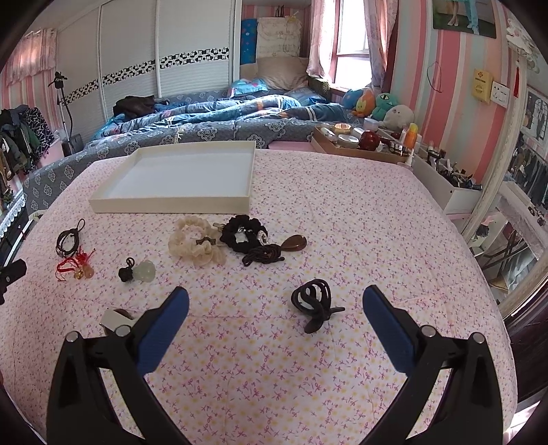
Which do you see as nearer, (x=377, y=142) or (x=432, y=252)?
(x=432, y=252)

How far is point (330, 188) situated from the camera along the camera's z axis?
1.336 feet

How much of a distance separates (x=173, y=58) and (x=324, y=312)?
9.735ft

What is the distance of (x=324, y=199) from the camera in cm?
37.8

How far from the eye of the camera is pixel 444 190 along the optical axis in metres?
0.505

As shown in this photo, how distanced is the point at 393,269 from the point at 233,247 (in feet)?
0.737

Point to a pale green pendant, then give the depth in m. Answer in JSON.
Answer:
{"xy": [139, 270], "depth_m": 0.234}

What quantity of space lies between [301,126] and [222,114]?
71.6cm

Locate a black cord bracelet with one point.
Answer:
(69,238)

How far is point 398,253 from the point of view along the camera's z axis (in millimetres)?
285

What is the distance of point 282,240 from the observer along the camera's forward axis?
29.6cm

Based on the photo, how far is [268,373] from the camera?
0.537 ft

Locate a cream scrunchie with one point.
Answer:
(192, 240)

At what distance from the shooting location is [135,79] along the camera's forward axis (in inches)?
71.59

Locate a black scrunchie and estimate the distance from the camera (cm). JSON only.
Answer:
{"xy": [243, 234], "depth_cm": 29.7}

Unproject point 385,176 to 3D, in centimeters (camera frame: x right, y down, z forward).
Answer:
(27.4, -11.9, 46.2)

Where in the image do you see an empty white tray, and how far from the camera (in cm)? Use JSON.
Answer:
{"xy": [171, 203], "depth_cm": 30.8}

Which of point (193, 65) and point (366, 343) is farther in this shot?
point (193, 65)

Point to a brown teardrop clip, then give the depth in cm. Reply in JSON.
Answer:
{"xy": [295, 242], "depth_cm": 28.5}

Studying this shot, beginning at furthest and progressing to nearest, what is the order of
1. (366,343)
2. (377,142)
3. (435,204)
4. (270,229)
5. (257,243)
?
(377,142), (435,204), (270,229), (257,243), (366,343)

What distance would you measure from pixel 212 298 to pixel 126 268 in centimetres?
12.3

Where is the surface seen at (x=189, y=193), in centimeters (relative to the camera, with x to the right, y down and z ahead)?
(-15.7, -5.7, 36.5)

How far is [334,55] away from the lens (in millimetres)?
1719
